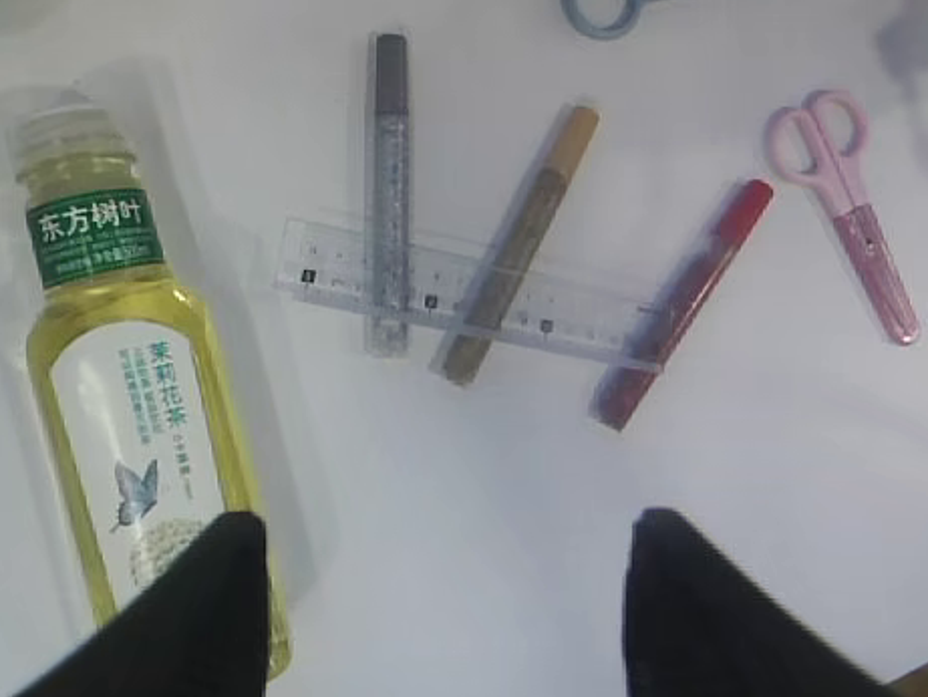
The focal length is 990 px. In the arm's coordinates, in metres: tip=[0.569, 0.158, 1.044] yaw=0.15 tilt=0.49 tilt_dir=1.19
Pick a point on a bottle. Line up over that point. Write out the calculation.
Bottle: pixel (131, 413)
Going straight down, the gripper lands at: (259, 429)
Offset right in the image ≈ -0.045 m
Offset up in the image ≈ 0.010 m
Image right, in the arm's axes = (cos(yaw), sin(yaw)) = (cos(0.15), sin(0.15)) = (0.989, 0.149)
Image up, in the arm's axes = (-sin(yaw), cos(yaw)) = (-0.149, 0.989)
Move = offset right × image right + offset up × image up = -0.045 × (0.989, 0.149) + 0.010 × (-0.149, 0.989) = (-0.046, 0.003) m
Target = tip + move = (0.569, 0.158) + (-0.046, 0.003) = (0.523, 0.161) m
Length of the move = √((-0.046)² + 0.003²) = 0.046 m
Already lined up (within 0.02 m)? 0.046 ≥ 0.02, so no
